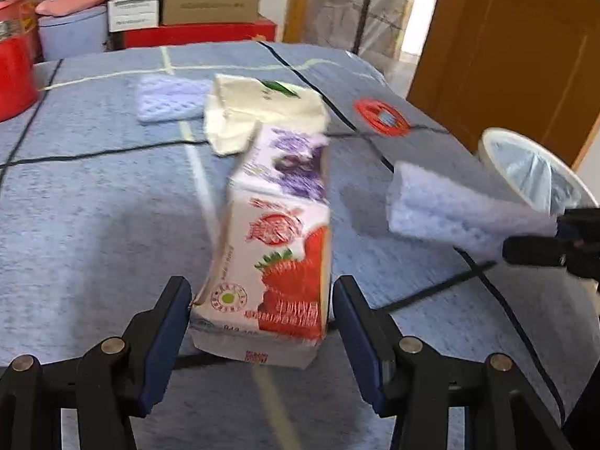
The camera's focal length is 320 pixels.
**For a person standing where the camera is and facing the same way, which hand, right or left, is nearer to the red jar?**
Left.

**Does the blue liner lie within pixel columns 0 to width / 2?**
No.

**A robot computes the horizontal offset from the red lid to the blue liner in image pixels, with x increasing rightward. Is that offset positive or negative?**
Positive.

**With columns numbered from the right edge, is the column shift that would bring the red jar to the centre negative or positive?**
Negative.

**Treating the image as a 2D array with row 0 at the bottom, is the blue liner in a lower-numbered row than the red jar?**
Yes.

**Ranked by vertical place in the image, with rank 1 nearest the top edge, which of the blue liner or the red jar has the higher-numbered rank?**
The blue liner.

